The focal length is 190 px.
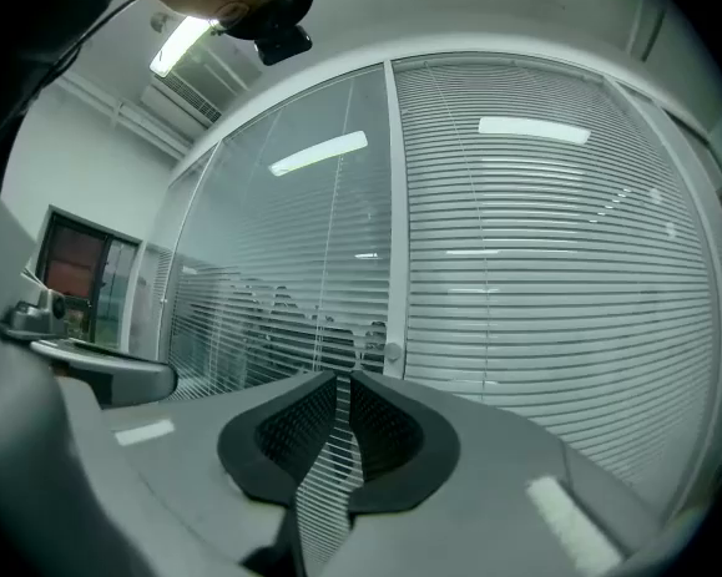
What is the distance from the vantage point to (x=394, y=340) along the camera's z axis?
0.322 meters

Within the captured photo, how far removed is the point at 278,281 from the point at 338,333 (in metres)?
0.217

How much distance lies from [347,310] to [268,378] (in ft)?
0.895

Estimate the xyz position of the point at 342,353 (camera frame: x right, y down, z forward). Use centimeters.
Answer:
(-3.8, 13.3, 37.3)

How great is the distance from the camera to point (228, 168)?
707 mm

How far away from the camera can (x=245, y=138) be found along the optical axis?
28.91 inches

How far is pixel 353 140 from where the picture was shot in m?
0.477

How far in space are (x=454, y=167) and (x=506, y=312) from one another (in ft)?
1.065

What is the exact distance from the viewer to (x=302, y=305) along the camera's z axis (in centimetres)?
42.5

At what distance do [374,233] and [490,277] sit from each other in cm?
24.4

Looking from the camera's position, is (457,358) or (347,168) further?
(347,168)

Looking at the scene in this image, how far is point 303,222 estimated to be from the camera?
18.60 inches

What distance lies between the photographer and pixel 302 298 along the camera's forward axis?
42.9cm

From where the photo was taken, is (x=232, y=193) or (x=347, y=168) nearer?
(x=347, y=168)

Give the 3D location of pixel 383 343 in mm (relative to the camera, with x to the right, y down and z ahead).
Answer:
(43, 104, 350)

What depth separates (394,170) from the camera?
1.273 feet

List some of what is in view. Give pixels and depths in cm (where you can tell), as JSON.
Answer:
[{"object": "dark screen", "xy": [74, 261]}, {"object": "knob", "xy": [394, 353], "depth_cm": 31.6}]

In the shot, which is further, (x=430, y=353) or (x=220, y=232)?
(x=220, y=232)
